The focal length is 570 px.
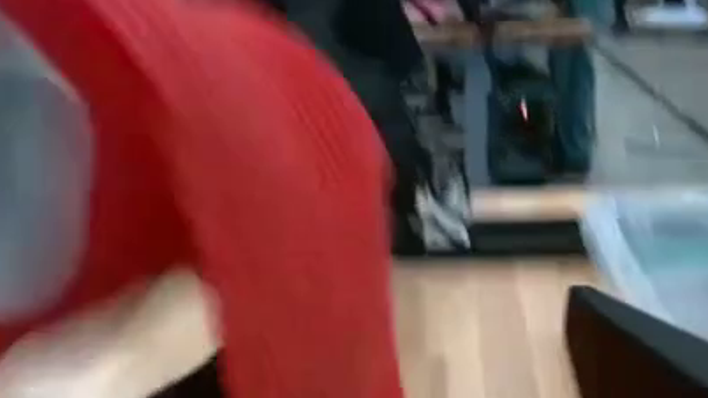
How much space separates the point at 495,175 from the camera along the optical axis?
2.699 metres

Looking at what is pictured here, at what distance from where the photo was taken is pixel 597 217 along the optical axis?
36.3 centimetres

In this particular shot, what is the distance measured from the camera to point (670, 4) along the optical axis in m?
2.941

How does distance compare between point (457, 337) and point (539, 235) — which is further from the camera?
point (539, 235)

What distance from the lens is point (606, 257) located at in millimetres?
323

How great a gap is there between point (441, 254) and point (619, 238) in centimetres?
32.3

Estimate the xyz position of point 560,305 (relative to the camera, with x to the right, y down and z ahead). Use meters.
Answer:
(0.204, 0.105, 0.539)

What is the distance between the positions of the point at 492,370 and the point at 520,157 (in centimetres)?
242.8

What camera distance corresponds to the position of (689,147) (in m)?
2.999

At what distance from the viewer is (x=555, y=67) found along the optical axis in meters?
2.610

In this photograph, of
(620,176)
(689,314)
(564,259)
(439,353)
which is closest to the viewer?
(689,314)

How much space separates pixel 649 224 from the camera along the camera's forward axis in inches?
13.93

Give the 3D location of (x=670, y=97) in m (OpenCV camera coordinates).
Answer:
(2.248, -0.721, 3.867)

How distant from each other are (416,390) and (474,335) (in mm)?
88

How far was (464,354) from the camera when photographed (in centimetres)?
49.0

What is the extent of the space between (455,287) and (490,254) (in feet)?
0.246

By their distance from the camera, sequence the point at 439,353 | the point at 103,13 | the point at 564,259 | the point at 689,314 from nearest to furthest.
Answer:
the point at 103,13 < the point at 689,314 < the point at 439,353 < the point at 564,259

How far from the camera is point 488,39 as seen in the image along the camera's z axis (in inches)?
81.06

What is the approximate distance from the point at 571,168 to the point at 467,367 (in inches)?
101.87

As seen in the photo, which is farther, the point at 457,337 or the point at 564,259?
the point at 564,259

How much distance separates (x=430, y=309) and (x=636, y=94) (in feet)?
13.344

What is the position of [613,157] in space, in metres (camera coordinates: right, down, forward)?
(1.420, -0.227, 2.990)

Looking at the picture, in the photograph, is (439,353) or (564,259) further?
(564,259)
